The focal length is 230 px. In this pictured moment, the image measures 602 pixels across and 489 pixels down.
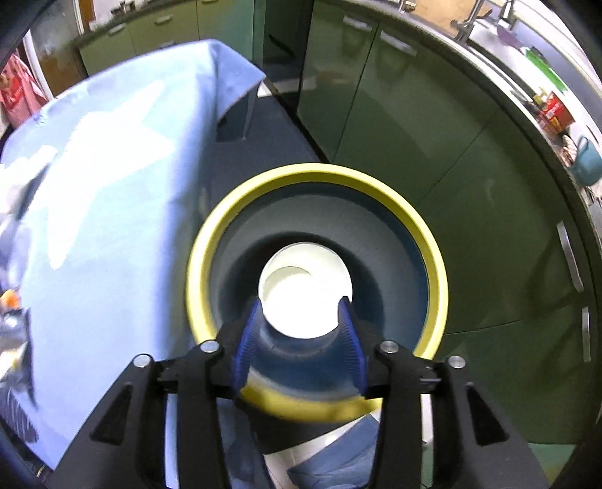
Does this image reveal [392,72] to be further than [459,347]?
No

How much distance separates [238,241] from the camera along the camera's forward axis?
0.741 feet

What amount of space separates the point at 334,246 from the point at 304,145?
1018mm

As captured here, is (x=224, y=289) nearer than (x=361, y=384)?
No

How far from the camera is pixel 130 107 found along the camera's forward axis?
0.191 m

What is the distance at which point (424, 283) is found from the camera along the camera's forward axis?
8.15 inches

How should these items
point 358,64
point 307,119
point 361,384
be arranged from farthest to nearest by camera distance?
point 307,119
point 358,64
point 361,384

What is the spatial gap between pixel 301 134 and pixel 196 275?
1.173 m

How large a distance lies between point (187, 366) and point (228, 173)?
41.68 inches

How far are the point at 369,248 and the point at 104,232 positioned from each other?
0.257 m

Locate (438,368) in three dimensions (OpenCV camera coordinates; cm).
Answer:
(5.3, 4.6, 6.7)

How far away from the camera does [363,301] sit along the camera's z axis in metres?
0.244

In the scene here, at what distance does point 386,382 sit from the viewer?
64 millimetres

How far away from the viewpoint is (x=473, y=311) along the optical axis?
0.483m

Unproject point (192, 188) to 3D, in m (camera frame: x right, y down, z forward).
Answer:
(-0.088, -0.049, 0.175)

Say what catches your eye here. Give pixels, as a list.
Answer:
- white paper cup (305, 290)

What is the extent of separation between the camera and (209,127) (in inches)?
8.33

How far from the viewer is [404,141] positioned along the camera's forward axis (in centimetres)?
53.8
